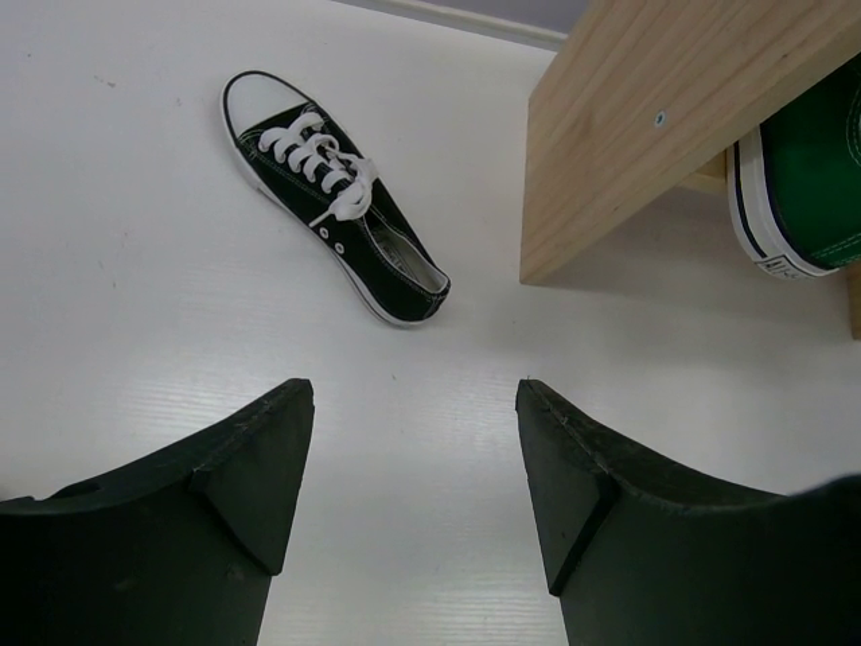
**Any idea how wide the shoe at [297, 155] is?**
74 mm

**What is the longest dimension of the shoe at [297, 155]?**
246 mm

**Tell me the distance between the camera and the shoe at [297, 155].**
387 mm

